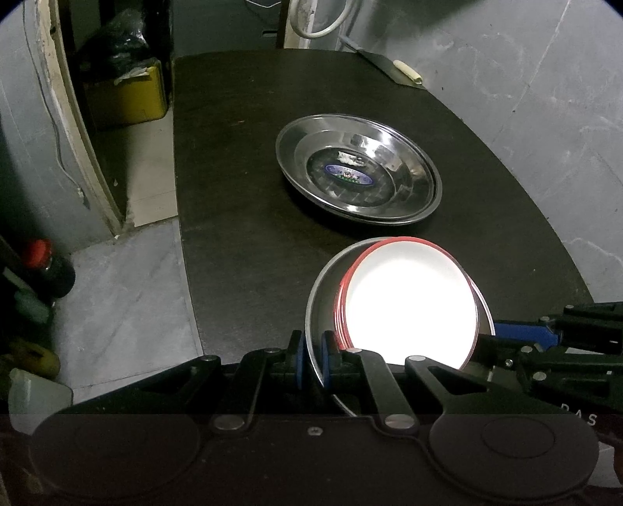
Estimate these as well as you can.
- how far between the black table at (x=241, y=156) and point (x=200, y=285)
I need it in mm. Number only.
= 150
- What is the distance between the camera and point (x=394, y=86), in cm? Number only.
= 45.7
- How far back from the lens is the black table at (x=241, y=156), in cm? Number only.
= 28.1
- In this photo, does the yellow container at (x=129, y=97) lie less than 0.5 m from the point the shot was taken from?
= No
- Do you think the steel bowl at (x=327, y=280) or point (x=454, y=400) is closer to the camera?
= point (x=454, y=400)
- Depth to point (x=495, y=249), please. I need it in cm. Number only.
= 27.9
